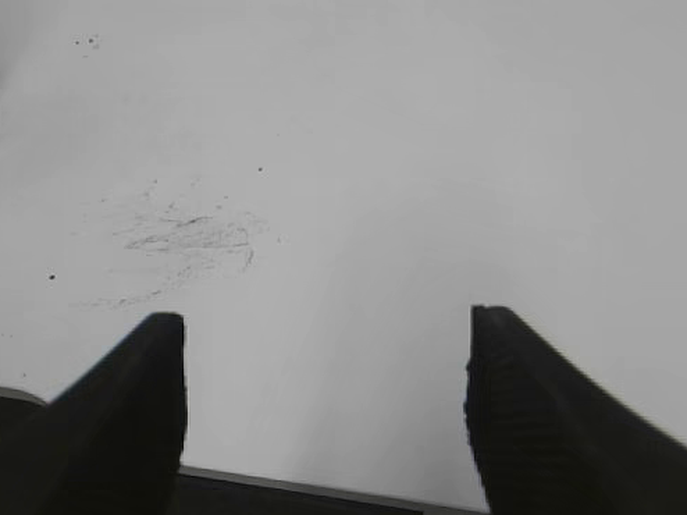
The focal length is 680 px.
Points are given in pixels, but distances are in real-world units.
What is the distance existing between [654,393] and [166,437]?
33.5 cm

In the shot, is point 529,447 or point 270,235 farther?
point 270,235

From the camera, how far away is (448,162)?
1.477ft

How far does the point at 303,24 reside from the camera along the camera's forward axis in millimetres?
513

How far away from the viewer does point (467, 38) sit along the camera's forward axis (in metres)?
0.513

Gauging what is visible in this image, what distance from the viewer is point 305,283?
398mm

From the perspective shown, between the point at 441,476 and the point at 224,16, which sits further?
the point at 224,16

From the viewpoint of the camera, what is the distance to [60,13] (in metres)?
0.505

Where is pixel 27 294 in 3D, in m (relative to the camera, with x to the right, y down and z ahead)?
(-0.177, 0.020, 0.384)

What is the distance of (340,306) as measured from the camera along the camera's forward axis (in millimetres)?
391

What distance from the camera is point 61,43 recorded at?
48.9cm

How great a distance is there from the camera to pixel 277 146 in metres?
0.450

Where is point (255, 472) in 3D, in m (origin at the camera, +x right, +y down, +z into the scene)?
(-0.043, 0.105, 0.342)

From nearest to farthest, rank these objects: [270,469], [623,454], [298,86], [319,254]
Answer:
[623,454], [270,469], [319,254], [298,86]

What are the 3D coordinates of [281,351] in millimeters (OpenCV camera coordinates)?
(-34, 51, 375)

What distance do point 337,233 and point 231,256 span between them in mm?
65

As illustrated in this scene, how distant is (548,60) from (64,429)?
490mm

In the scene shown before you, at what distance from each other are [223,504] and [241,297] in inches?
32.93

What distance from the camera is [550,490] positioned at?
3.36 inches

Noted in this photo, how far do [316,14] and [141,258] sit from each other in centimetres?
24.4

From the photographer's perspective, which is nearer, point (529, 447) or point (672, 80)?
point (529, 447)

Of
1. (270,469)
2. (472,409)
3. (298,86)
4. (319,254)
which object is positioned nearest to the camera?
(472,409)

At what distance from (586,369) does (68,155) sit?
1.112 feet
